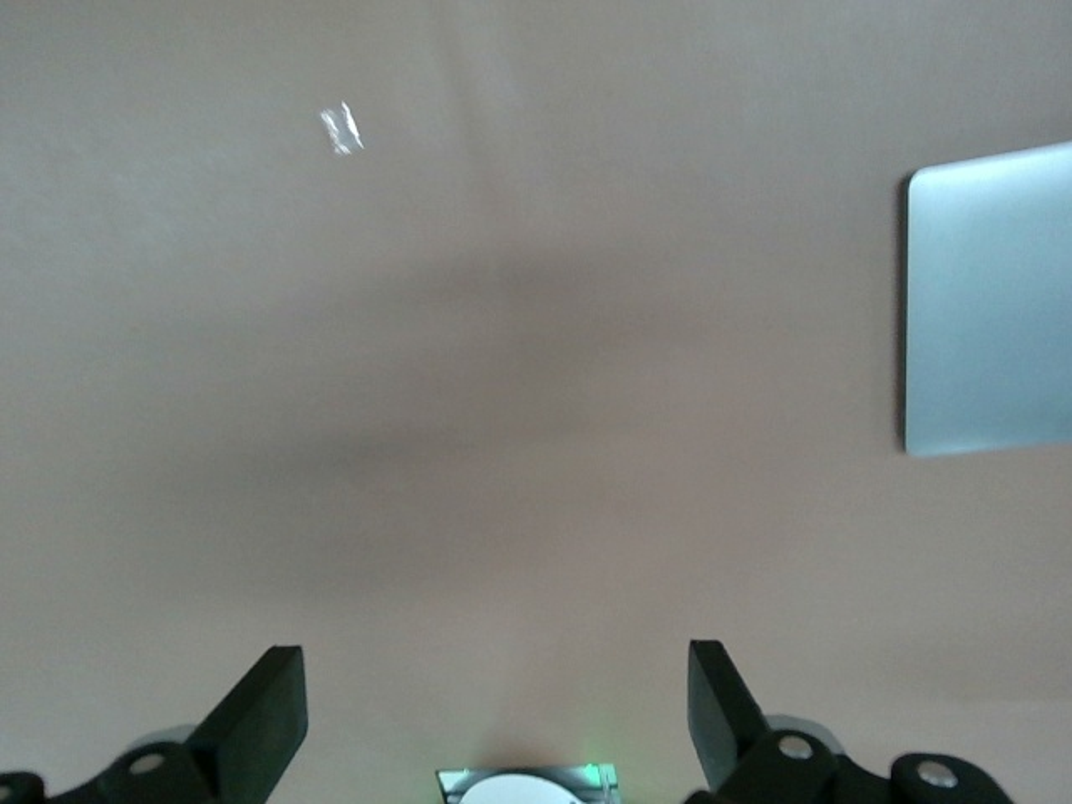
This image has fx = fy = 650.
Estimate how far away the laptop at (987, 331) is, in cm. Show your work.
Actual span ≈ 21.2 cm
Edges: (987, 158), (987, 449)
Span in the image = 449 - 158 = 291 px
Depth = focal length * actual span / span in the image = 650 * 21.2 / 291 = 47.4 cm
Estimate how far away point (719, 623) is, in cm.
58.4
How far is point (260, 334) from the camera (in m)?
0.532
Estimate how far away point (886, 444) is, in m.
0.503
